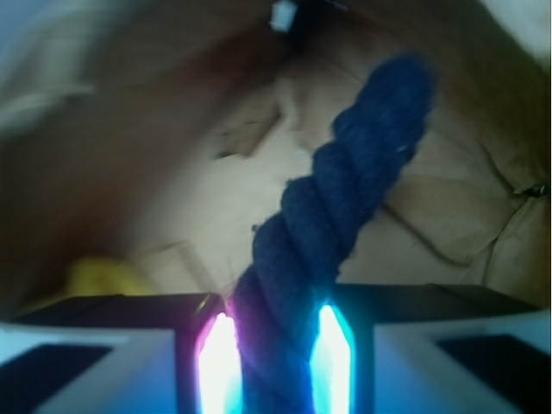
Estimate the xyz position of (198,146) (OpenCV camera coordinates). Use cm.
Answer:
(-3.7, -3.8, 16.4)

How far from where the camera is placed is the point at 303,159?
0.516 feet

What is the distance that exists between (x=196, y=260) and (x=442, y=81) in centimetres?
16.6

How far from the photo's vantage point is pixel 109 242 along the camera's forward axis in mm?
163

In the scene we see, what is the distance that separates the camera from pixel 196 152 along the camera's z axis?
0.16 m

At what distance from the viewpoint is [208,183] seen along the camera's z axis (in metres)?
0.16

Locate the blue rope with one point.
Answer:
(345, 207)

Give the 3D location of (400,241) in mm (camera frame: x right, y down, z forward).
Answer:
(73, 16, 149)

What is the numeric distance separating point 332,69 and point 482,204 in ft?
0.36

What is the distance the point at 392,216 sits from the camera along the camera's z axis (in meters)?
0.15

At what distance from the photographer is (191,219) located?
0.526 ft

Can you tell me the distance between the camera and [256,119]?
0.513 ft

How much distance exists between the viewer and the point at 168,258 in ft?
0.52

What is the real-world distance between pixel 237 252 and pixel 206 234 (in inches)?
0.80
